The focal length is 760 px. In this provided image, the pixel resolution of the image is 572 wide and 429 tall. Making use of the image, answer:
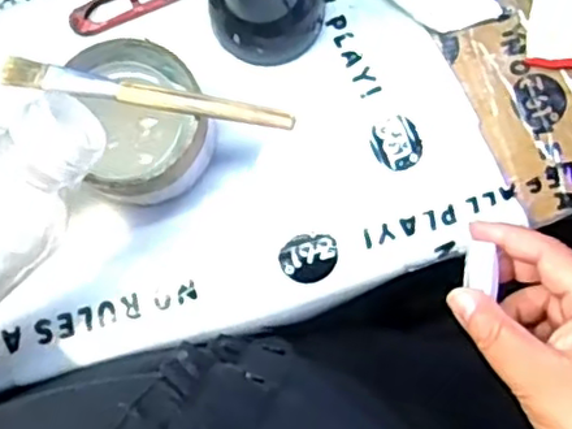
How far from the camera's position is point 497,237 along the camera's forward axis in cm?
39.2

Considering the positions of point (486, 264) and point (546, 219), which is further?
point (546, 219)

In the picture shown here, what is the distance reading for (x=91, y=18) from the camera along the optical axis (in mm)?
462

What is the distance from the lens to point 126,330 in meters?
0.43

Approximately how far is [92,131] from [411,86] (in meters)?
0.20

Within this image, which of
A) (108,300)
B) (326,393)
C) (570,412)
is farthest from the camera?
(108,300)

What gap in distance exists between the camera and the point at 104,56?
0.41 meters

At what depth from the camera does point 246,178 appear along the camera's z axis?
0.45m

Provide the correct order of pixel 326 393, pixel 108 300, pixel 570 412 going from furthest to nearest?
pixel 108 300
pixel 326 393
pixel 570 412

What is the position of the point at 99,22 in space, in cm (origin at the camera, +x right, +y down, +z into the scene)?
(-11.4, -11.7, 45.9)

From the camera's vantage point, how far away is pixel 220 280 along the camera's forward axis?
437 mm

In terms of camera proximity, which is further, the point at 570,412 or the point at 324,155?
the point at 324,155

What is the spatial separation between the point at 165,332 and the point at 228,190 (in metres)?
0.09

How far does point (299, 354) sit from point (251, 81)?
0.530ft

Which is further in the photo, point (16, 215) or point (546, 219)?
point (546, 219)

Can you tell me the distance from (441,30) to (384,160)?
0.294 ft

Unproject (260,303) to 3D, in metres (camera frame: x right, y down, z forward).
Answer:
(-0.014, 0.049, 0.435)

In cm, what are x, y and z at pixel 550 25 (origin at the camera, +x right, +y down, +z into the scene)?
(16.3, -11.6, 44.7)

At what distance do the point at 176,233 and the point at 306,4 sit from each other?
0.503 ft

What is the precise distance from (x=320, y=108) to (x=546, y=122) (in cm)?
13.7

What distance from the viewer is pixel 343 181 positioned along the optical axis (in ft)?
1.45

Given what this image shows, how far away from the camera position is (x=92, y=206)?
448mm

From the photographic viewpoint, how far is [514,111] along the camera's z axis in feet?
1.47
